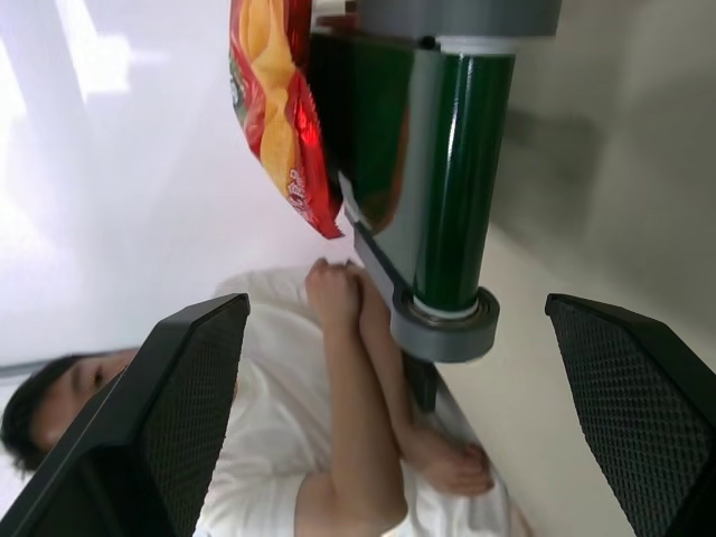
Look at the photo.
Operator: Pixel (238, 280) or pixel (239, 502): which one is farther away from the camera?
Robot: pixel (238, 280)
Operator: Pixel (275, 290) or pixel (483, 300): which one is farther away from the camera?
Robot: pixel (275, 290)
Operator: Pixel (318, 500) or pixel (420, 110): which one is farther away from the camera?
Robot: pixel (318, 500)
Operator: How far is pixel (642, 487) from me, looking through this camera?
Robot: approx. 7.0cm
